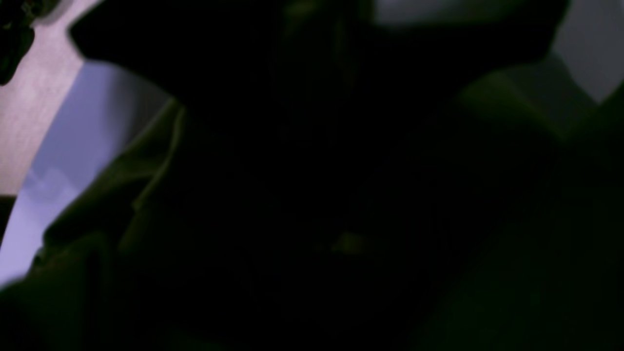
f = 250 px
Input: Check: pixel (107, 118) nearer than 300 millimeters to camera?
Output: yes
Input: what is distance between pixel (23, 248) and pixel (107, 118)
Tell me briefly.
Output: roughly 101 millimeters
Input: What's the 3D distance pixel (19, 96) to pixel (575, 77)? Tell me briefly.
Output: Just about 1497 millimeters.
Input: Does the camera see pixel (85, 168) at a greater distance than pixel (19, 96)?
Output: no
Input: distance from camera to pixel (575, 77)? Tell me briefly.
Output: Estimated at 103 millimeters.
